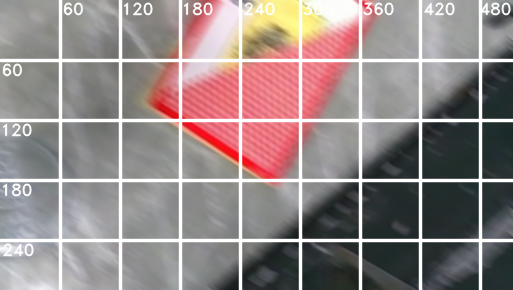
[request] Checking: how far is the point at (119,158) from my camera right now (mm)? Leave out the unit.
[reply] 272
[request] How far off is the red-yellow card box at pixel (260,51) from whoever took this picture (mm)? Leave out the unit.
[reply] 275
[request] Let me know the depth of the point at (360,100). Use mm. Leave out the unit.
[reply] 320
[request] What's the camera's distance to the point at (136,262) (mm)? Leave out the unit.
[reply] 277
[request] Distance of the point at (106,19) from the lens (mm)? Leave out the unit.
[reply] 267
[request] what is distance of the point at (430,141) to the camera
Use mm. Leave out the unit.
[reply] 337
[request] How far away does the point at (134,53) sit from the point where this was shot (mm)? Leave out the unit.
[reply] 273
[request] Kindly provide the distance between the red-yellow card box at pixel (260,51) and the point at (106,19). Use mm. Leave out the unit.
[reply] 66
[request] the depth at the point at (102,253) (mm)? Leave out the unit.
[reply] 271
